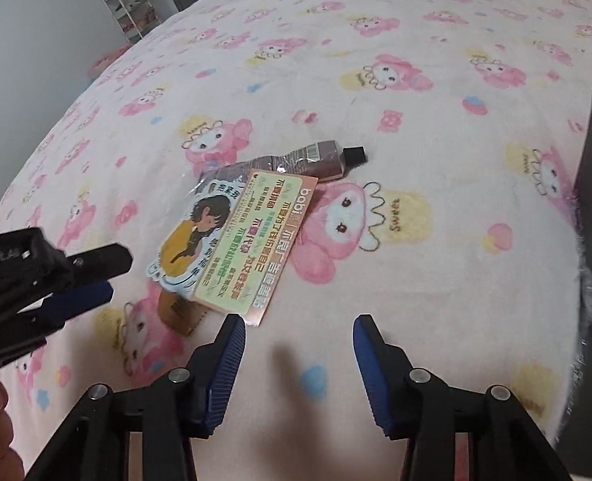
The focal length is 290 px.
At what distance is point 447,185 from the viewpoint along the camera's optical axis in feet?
0.58

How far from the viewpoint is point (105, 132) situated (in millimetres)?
360

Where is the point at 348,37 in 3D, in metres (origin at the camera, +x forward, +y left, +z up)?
(0.327, -0.074, 0.289)

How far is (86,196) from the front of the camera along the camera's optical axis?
0.28 meters

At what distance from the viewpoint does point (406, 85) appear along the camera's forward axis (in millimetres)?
245

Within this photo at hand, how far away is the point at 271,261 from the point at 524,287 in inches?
6.34

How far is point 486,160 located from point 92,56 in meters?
2.49

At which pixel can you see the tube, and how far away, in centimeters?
(310,159), 20.9 centimeters

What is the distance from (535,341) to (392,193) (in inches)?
5.25

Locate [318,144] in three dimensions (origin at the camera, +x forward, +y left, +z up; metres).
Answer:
(0.215, -0.017, 0.075)

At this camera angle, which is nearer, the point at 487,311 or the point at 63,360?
the point at 487,311

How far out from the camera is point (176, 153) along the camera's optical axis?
0.890 feet

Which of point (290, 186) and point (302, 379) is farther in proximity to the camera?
point (290, 186)

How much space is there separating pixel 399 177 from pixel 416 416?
0.538 feet

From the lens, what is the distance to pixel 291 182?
208 millimetres

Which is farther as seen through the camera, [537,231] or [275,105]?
[275,105]

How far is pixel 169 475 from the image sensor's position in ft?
0.13

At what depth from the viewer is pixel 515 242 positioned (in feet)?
0.47
